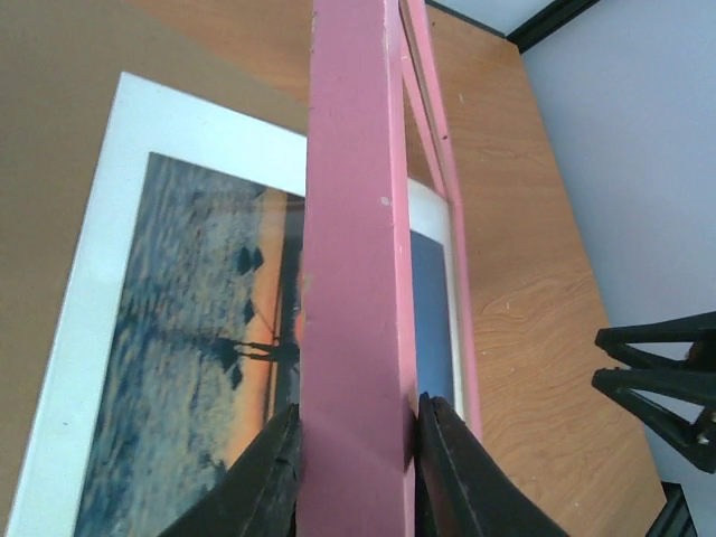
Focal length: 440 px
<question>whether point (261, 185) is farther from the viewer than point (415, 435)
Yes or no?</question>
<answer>Yes</answer>
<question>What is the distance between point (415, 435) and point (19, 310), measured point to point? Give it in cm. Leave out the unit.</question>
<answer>21.7</answer>
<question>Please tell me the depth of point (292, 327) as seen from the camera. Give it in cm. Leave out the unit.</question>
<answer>30.1</answer>
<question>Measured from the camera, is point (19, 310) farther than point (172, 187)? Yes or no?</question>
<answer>No</answer>
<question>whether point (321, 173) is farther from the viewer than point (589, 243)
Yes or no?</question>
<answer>No</answer>
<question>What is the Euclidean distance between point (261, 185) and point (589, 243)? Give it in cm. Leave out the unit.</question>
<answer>56.2</answer>
